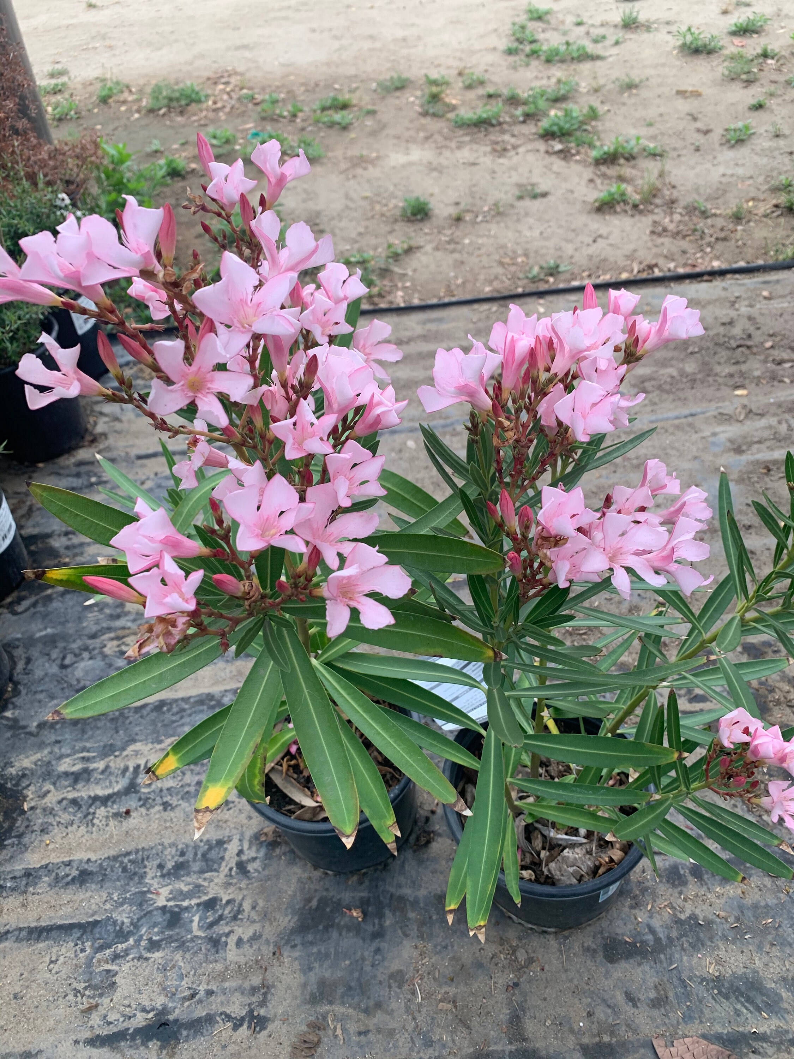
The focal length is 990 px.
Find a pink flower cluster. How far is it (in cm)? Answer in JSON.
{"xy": [562, 362], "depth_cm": 58.1}
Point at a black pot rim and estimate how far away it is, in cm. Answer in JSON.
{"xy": [558, 890], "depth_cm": 80.0}
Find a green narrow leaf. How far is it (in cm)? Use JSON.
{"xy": [318, 734], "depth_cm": 66.0}
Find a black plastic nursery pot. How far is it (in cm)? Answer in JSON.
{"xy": [537, 894], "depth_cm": 80.5}
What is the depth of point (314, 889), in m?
0.961
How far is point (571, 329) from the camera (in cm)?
56.8
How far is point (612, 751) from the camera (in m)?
0.702
